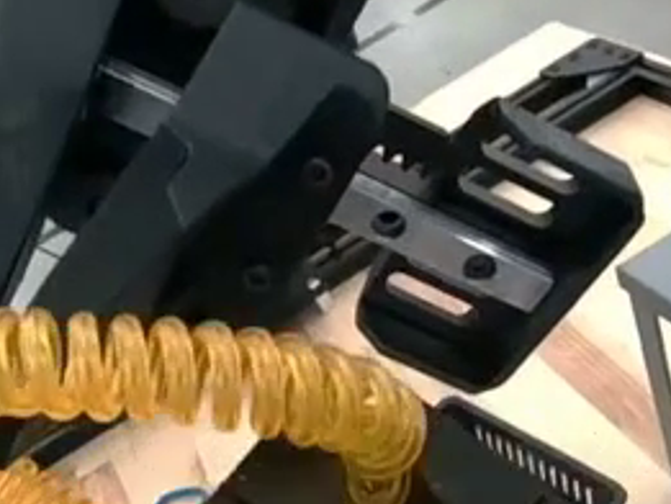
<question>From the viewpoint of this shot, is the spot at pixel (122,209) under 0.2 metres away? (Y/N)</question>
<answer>Y</answer>
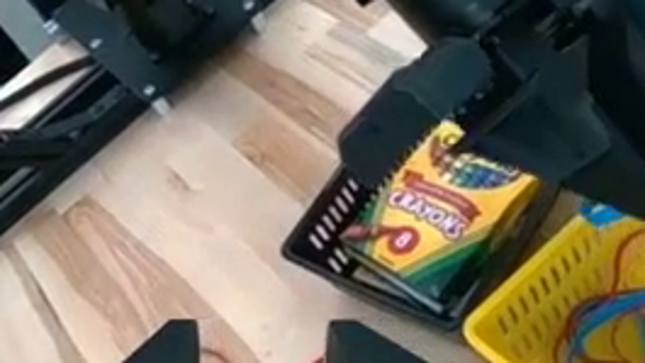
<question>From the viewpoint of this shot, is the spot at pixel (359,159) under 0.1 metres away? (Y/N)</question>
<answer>N</answer>
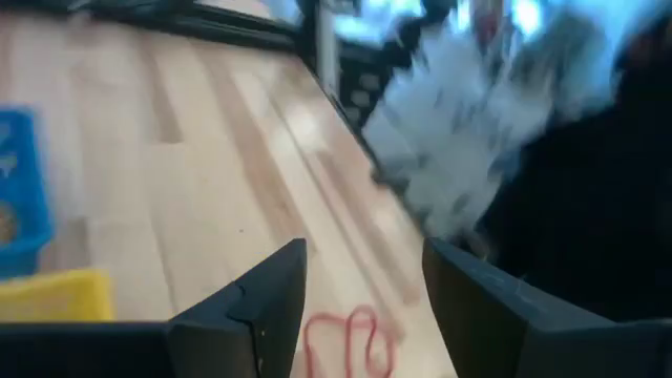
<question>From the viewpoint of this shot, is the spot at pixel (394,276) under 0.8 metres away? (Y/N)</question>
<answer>Y</answer>
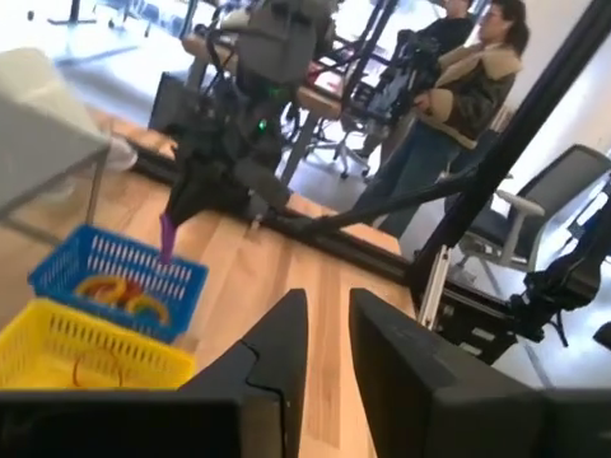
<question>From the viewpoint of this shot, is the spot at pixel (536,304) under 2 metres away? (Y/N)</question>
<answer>Y</answer>
